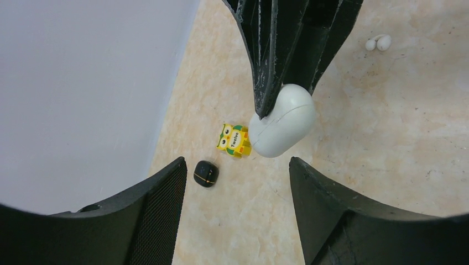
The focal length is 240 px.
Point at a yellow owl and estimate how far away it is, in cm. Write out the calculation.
Pixel: (233, 143)
Edge pixels: (231, 155), (240, 125)
Size in pixels = √((240 − 231)² + (155 − 125)²) = 31 px
True size ≈ 5.3 cm
Depth = focal length × true size ÷ size in pixels = 240 × 5.3 ÷ 31 = 41.0 cm
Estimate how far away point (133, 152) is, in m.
0.627
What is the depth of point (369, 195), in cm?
26.5
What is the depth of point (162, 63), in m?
0.651
